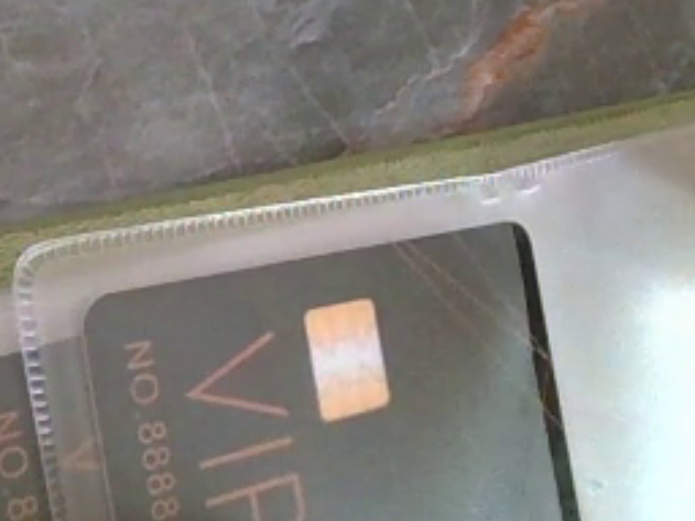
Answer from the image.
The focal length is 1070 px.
### Point (x=457, y=169) is how far from the credit cards at (x=332, y=435) in cm? Leave out the unit.
3.5

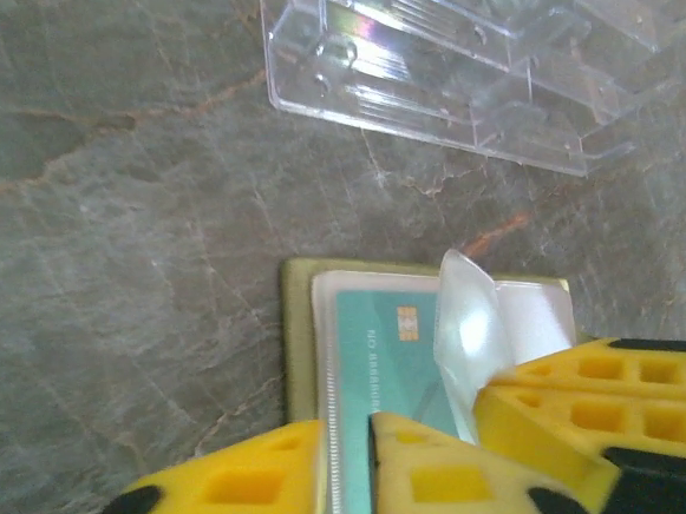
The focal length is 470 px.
### Point (x=222, y=228) is how far from the teal credit card at (x=393, y=361) in cm? Leave out the unit.
6.6

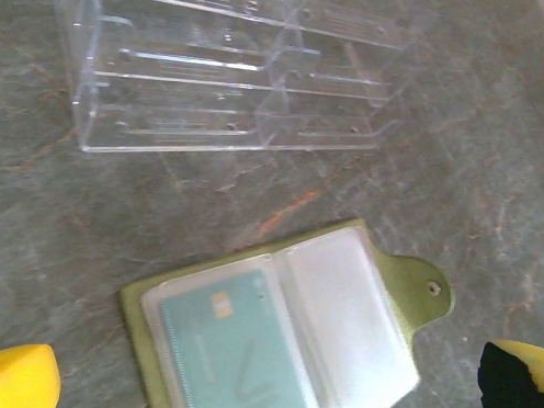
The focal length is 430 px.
### The card holder at (x=418, y=284) is how far from point (x=343, y=223) in cm? Leave out the unit.
6.2

